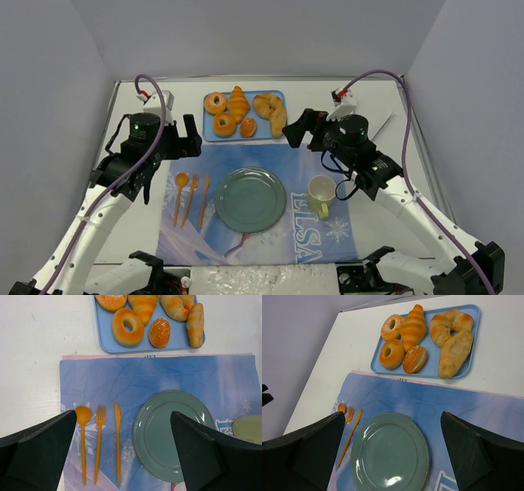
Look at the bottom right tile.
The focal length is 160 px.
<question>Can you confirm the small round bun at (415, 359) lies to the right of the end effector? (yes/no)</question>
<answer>yes</answer>
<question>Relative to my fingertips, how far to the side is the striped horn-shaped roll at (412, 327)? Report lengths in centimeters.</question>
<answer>5.7 cm to the right</answer>
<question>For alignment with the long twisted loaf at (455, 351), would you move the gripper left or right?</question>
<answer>right</answer>
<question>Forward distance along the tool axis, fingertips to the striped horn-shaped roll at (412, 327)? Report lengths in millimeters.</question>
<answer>359 mm</answer>
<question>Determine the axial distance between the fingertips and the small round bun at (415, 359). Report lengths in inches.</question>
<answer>10.3 in</answer>
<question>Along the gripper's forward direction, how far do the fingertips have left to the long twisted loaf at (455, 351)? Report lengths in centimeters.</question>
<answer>23.2 cm</answer>
